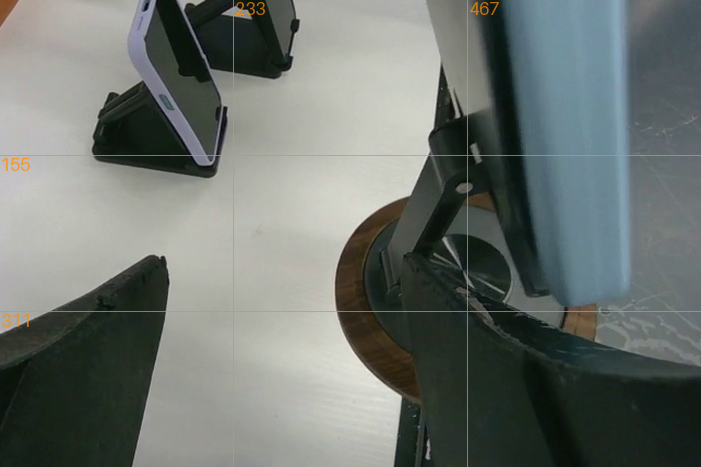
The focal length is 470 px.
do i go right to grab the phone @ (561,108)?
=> yes
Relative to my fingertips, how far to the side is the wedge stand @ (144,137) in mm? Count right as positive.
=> -129
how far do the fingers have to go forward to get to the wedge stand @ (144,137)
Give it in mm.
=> 244
